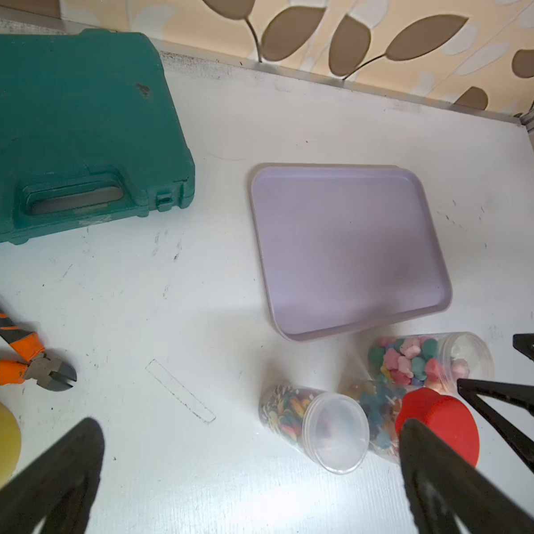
[INFO] measured depth of the red lid (centimeters): 26.2
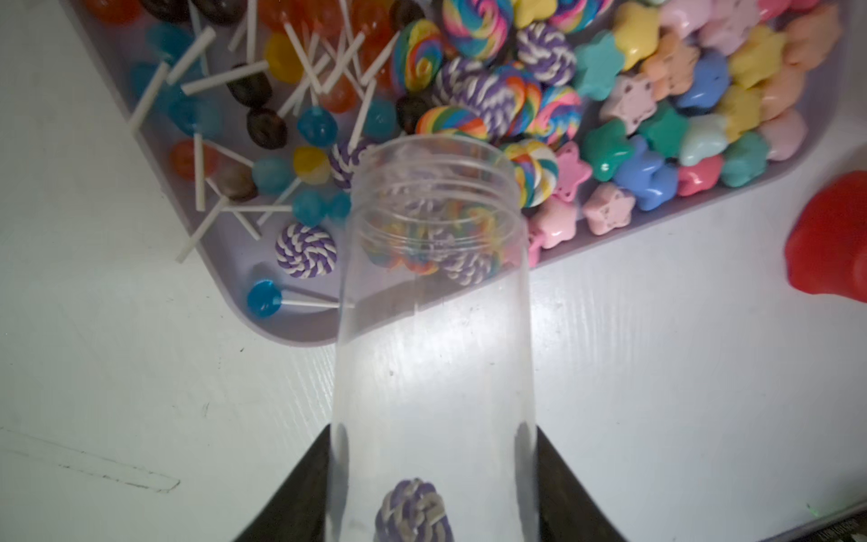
[INFO] measured depth of the lilac tray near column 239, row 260 (centimeters): 13.9
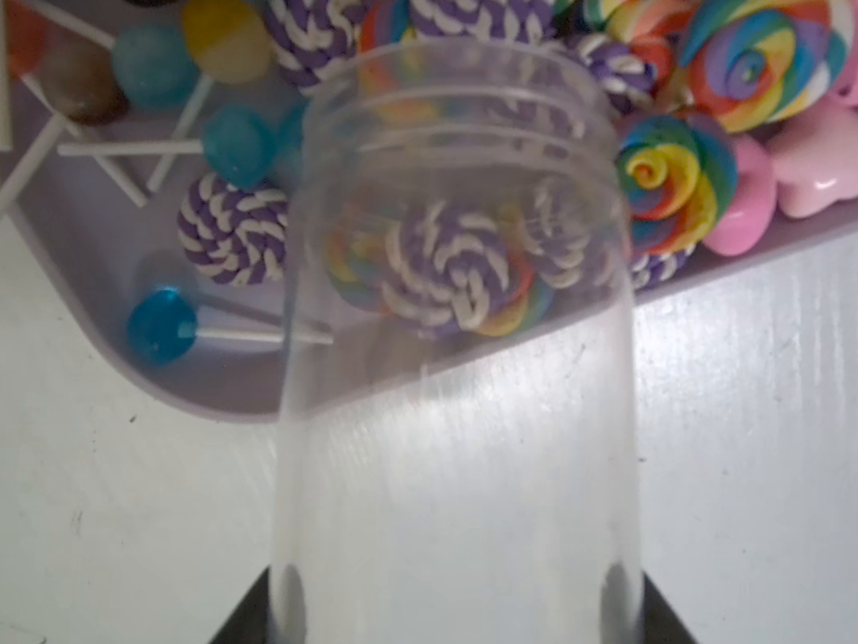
[INFO] measured depth of the lilac tray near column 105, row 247 (centimeters): 12.1
